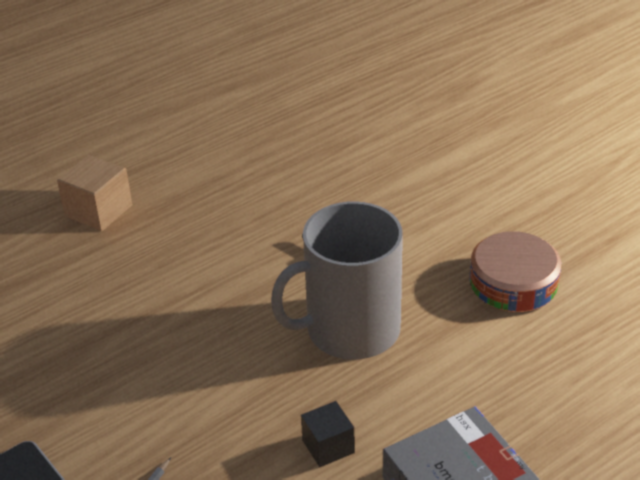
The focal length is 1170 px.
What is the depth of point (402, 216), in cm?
121.5
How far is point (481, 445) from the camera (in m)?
0.933
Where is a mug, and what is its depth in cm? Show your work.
Position in the image: (348, 292)
Edge pixels: (334, 356), (338, 203)
Apparent span = √((338 - 334)² + (356 - 203)²) = 153 px
Real span ≈ 13.9 cm
Distance from the camera = focal length × real span / apparent span = 1170 × 13.9 / 153 = 106.3 cm
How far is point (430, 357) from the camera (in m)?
1.060
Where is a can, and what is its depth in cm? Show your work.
Position in the image: (515, 271)
Edge pixels: (470, 268), (559, 274)
Apparent span = √((559 - 470)² + (274 - 268)²) = 89 px
Real span ≈ 8.3 cm
Distance from the camera = focal length × real span / apparent span = 1170 × 8.3 / 89 = 109.1 cm
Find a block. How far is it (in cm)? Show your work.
Position in the image: (328, 433)
Edge pixels: (317, 408), (339, 459)
Apparent span = √((339 - 317)² + (459 - 408)²) = 56 px
Real span ≈ 4.5 cm
Distance from the camera = focal length × real span / apparent span = 1170 × 4.5 / 56 = 94.0 cm
